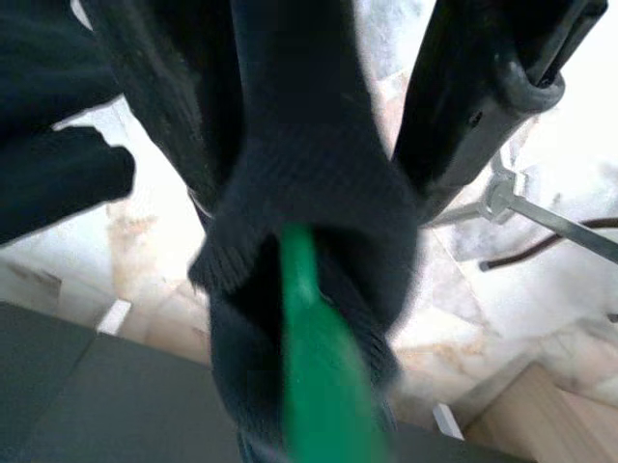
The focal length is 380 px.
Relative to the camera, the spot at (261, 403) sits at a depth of 2.6 inches.
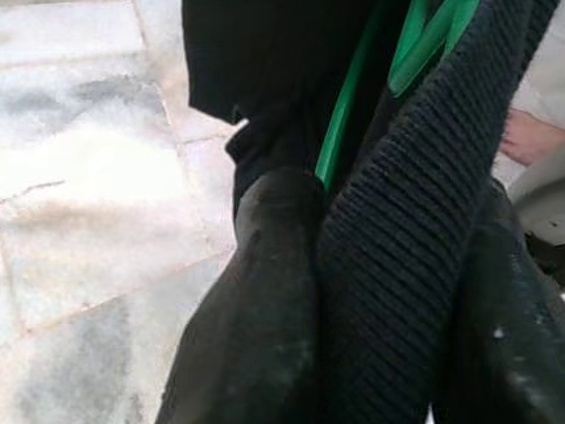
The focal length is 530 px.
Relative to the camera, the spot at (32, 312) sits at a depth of 29.7 inches.
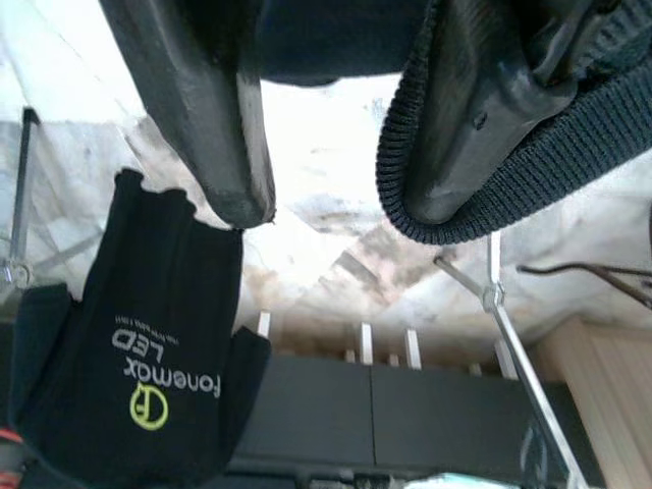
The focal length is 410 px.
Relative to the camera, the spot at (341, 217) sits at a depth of 46.4 inches.
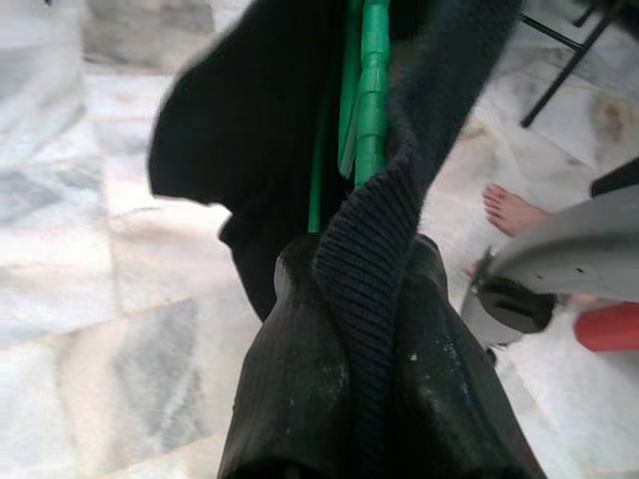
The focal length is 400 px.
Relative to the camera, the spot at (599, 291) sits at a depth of 12.7 inches.
